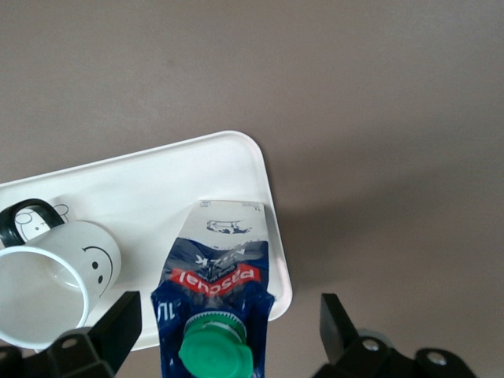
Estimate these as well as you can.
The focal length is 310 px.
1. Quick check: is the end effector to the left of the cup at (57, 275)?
No.
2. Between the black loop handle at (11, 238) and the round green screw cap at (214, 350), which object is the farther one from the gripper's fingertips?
The black loop handle.
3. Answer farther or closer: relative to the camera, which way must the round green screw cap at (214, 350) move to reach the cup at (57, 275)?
Farther.
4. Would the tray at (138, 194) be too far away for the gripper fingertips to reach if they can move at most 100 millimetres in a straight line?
Yes.
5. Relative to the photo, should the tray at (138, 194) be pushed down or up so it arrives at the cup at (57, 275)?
Down.
